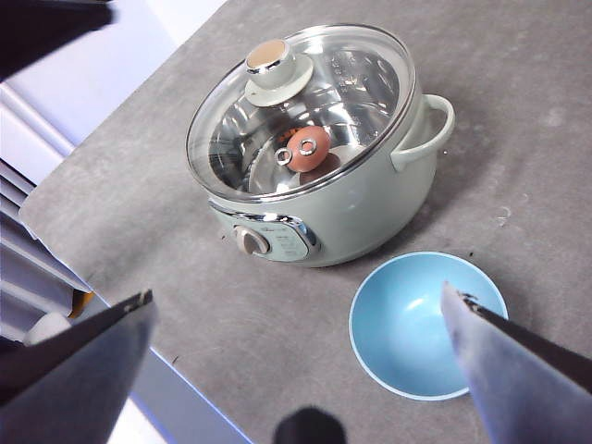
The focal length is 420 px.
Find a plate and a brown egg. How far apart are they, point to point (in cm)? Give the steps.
Plate: at (427, 323), depth ≈ 36.6 cm
Brown egg: at (310, 145), depth ≈ 44.2 cm
Gap across the image ≈ 19.8 cm
Depth gap = 44.2 - 36.6 = 7.6 cm
Straight-line distance = √(gap across the image² + depth gap²) = √(19.8² + 7.6²) = 21.2 cm
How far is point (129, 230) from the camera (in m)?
0.617
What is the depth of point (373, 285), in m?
0.362
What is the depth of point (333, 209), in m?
0.352
